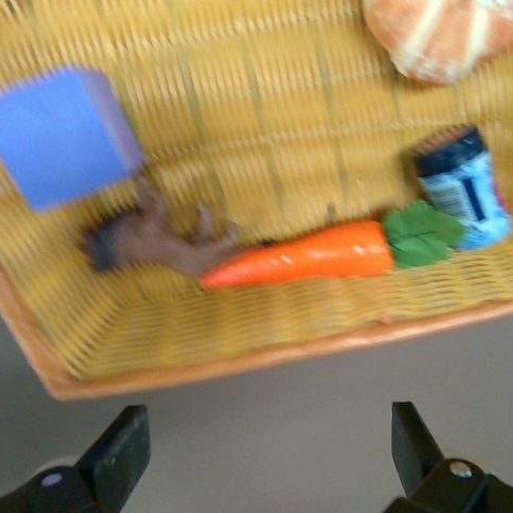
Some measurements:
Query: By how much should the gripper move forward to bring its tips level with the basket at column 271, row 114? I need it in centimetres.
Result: 14 centimetres
